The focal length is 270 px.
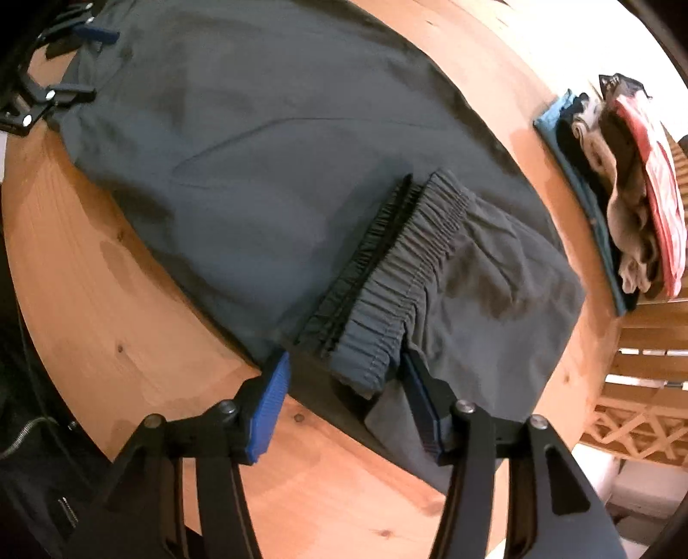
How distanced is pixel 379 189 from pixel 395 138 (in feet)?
0.178

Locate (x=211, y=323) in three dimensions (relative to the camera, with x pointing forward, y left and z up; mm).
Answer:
(145, 81, -23)

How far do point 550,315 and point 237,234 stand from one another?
0.931 feet

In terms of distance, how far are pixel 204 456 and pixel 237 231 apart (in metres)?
0.121

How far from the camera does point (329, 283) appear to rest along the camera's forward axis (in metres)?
0.159

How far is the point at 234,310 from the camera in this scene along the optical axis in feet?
0.471

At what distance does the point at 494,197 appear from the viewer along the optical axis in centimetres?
19.9

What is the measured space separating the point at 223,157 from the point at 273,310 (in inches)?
4.15

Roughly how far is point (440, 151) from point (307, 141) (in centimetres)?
11.2

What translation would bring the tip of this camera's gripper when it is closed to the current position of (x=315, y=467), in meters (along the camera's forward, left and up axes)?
(0.030, 0.022, -0.096)

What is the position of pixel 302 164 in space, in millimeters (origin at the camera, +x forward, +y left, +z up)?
(161, 28, 81)

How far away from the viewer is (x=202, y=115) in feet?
0.466

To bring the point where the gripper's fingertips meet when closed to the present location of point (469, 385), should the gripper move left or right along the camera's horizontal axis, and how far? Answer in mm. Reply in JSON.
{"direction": "right", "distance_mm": 95}

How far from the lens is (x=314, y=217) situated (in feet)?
0.532

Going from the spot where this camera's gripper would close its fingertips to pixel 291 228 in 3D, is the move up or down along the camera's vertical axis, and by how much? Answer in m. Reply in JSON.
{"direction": "up", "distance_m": 0.071}

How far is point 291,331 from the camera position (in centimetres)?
14.9

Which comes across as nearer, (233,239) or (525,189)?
(233,239)

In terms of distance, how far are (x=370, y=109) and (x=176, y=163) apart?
0.154 meters

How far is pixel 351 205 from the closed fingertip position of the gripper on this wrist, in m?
0.098

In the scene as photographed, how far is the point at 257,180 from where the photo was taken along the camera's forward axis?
0.152m

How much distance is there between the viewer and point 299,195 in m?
0.161

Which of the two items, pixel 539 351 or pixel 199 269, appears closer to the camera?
pixel 199 269

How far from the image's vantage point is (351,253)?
0.165 metres

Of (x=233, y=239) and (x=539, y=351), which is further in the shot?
(x=539, y=351)

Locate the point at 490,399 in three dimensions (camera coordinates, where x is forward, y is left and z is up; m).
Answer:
(0.184, -0.125, -0.097)
